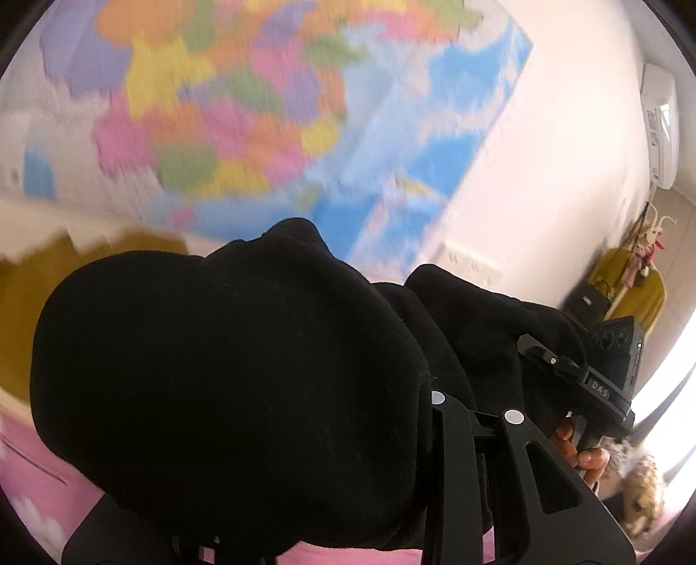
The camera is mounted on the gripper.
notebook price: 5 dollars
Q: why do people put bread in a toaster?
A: they do it to make the bread warm, brown and crispy.
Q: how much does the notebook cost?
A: the notebook costs 5 dollars.
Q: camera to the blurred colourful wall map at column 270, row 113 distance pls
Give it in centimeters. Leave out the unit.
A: 28.7
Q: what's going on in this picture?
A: someone in a black top is holding a black gripper device in a room with a few things on the walls and a pink surface below.
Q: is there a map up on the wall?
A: yes, a colourful one
